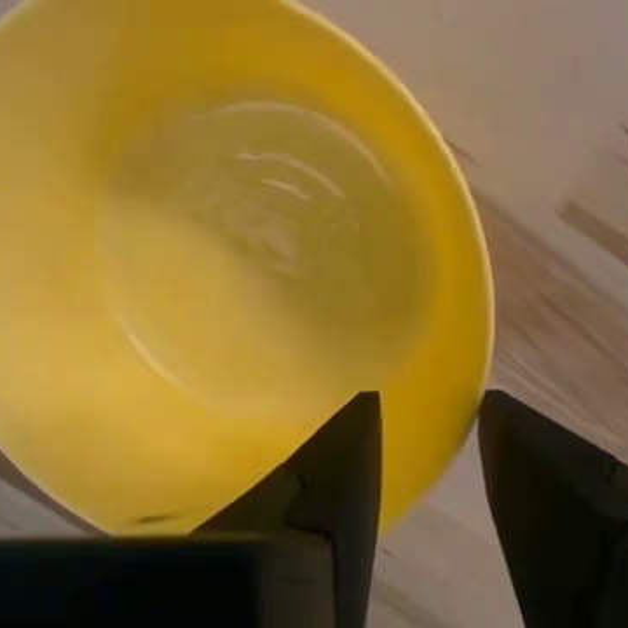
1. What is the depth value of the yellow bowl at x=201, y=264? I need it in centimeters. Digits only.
14.9
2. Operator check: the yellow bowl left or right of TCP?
left
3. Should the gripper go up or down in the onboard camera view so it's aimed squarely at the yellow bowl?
up
